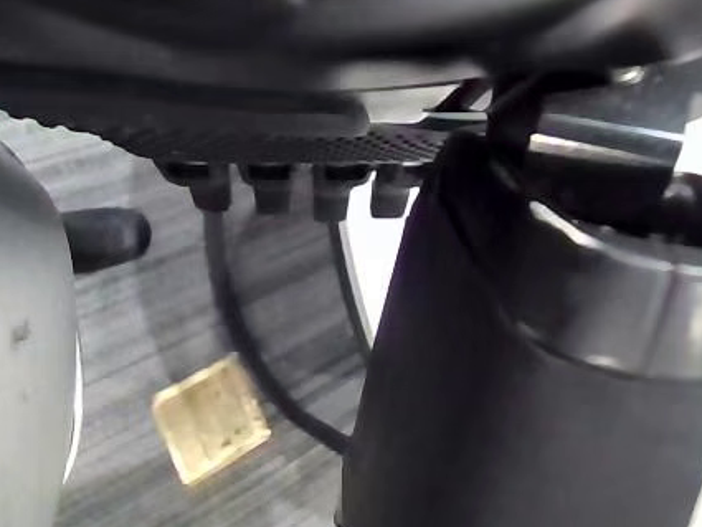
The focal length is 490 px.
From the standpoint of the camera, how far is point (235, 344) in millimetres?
651

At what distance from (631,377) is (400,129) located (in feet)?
0.155

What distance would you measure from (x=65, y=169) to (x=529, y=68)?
61.7 centimetres

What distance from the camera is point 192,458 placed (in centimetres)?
62.4

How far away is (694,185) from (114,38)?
0.222 ft

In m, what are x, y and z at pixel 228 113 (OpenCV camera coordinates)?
(-0.017, -0.020, 0.065)

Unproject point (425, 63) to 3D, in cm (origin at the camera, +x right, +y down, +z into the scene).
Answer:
(0.8, -2.2, 5.5)

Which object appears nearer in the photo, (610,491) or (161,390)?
(610,491)

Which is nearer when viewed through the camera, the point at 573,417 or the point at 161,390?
the point at 573,417

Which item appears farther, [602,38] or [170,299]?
[170,299]

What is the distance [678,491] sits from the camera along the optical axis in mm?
54

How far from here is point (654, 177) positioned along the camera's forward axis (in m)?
0.055

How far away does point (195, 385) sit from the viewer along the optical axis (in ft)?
2.055

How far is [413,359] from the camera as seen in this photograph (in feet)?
0.214

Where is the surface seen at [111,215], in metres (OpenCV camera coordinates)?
(-0.289, -0.057, 0.567)

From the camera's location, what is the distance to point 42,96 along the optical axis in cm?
6.1

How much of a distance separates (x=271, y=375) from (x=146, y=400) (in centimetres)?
16.6

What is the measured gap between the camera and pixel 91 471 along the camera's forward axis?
22.32 inches

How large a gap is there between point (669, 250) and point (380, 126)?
1.70 inches

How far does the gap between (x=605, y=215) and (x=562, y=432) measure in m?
0.024

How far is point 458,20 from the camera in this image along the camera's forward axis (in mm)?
50
